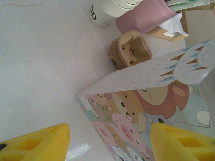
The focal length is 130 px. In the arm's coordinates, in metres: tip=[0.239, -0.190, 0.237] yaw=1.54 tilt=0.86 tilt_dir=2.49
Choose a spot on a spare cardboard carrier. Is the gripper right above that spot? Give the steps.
Spare cardboard carrier: pixel (131, 50)
Where the gripper would land: (50, 116)
Error right in the picture ~ 0.197 m
Error up in the picture ~ 0.180 m
Picture right, in the arm's axes = (cos(yaw), sin(yaw)) = (cos(1.54), sin(1.54)) = (0.031, 1.000)
Picture up, in the arm's axes = (-sin(yaw), cos(yaw)) = (-1.000, 0.031)
Move = error right * picture right + error up * picture up = 0.197 * (0.031, 1.000) + 0.180 * (-1.000, 0.031) = (-0.174, 0.203) m
Goal = tip + move = (0.239, -0.190) + (-0.174, 0.203) = (0.065, 0.013) m
Distance to move = sqrt((-0.174)**2 + 0.203**2) = 0.267 m
Lined up (within 0.02 m)? 0.267 >= 0.02, so no
